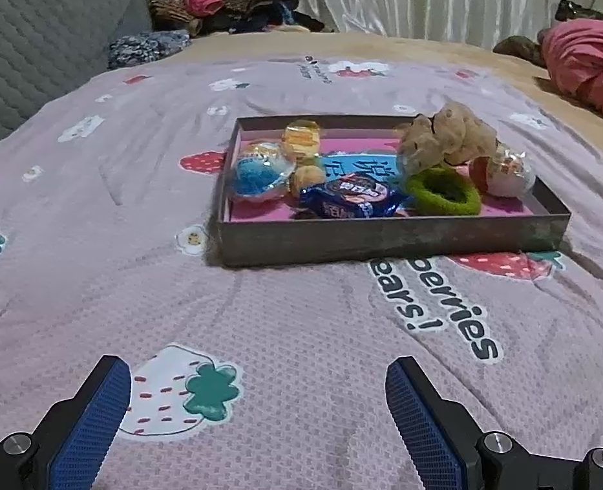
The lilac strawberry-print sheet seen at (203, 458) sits 157 millimetres from the camera.
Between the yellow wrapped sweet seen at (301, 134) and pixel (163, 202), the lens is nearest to pixel (163, 202).
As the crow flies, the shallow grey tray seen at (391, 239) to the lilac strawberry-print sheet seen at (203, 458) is 201 millimetres.
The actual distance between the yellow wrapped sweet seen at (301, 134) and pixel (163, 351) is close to 291 millimetres.
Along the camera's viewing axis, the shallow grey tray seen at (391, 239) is 294 millimetres out.
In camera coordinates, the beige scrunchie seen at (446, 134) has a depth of 330 millimetres.
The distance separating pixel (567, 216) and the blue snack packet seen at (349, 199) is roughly 199 millimetres.
